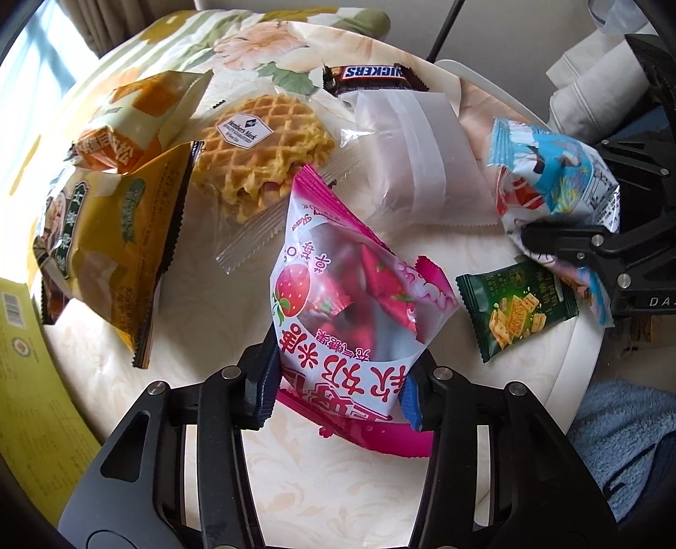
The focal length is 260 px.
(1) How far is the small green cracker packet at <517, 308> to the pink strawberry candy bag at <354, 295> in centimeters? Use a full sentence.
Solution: Going straight from the small green cracker packet at <517, 308> to the pink strawberry candy bag at <354, 295> covers 11.0 cm.
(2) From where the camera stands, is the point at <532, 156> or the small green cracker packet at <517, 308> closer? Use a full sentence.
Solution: In this photo, of the point at <532, 156> and the small green cracker packet at <517, 308>, the one closer to the camera is the point at <532, 156>.
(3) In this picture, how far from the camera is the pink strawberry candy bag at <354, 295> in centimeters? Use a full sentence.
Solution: The depth of the pink strawberry candy bag at <354, 295> is 8.8 cm.
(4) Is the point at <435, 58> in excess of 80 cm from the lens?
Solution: nope
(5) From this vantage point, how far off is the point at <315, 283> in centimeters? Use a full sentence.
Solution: The estimated depth of the point at <315, 283> from the camera is 9.1 cm.
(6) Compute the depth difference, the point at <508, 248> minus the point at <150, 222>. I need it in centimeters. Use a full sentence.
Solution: The depth offset of the point at <508, 248> relative to the point at <150, 222> is 4.8 cm.
